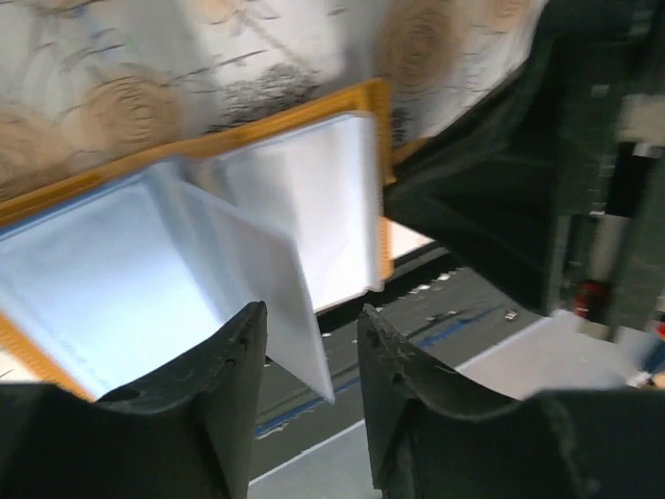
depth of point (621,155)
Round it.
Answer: 10 centimetres from the camera.
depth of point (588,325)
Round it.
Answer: 13 centimetres from the camera.
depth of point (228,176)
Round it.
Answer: 15 centimetres from the camera.
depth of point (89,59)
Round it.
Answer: 12 centimetres from the camera.
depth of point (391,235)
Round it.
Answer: 22 centimetres from the camera.
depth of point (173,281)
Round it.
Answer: 17 centimetres from the camera.
